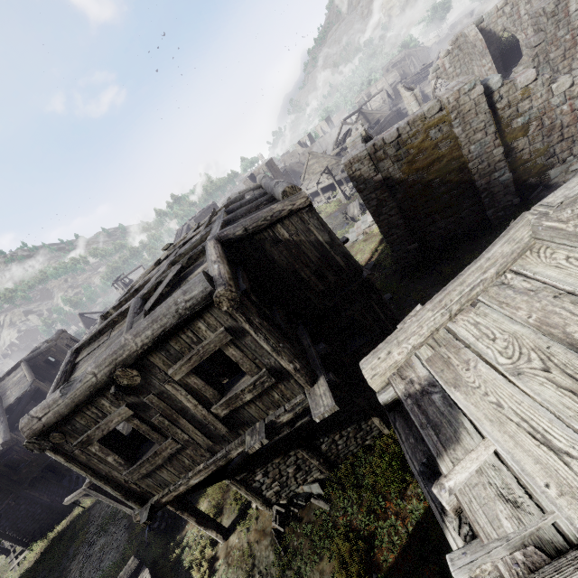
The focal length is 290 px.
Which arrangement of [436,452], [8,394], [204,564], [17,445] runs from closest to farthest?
1. [436,452]
2. [204,564]
3. [17,445]
4. [8,394]

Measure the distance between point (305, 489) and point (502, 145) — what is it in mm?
15918

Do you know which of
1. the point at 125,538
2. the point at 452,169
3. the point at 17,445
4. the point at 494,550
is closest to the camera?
the point at 494,550

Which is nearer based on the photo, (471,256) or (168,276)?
(168,276)

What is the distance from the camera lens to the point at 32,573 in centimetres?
1784

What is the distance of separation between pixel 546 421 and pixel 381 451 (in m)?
8.64

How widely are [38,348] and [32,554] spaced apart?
47.9ft

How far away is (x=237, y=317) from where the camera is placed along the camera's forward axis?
505 centimetres

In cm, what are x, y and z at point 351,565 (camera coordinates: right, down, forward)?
(159, 702, 732)

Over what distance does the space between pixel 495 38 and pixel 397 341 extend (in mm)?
34135

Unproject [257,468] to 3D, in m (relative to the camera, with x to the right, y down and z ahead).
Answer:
(-1.00, 5.77, 9.30)

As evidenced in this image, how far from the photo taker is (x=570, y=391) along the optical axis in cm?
187

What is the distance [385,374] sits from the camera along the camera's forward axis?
326cm

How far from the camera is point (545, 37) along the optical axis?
1387 cm

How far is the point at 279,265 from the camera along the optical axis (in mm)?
7250

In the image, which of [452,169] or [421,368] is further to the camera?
[452,169]

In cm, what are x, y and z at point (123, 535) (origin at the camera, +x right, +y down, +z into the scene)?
(-853, 1266, 1487)

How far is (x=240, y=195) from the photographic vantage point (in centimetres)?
1278

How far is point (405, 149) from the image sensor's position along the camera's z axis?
1339cm

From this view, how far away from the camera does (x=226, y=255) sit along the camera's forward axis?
6.74 m

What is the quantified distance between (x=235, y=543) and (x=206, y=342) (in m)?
9.54

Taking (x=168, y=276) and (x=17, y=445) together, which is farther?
(x=17, y=445)

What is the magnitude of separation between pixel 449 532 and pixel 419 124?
14621 mm
